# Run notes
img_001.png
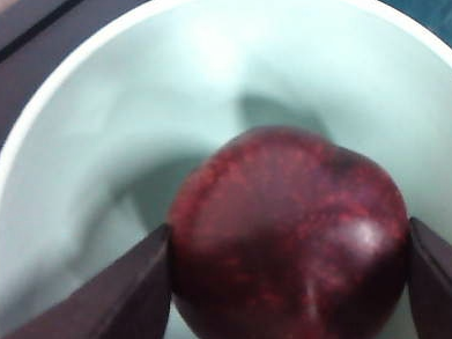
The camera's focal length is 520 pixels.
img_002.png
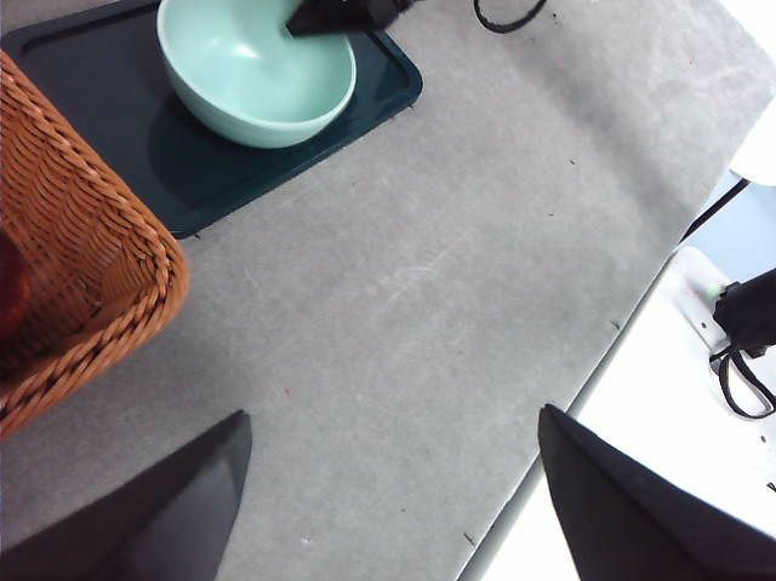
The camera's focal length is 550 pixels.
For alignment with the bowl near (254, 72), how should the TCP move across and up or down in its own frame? Left 10.3 centimeters / up 8.0 centimeters.
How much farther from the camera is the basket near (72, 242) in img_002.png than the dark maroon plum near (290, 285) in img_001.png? 18.2 centimeters.
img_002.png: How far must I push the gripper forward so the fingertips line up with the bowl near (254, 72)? 32.4 centimeters.
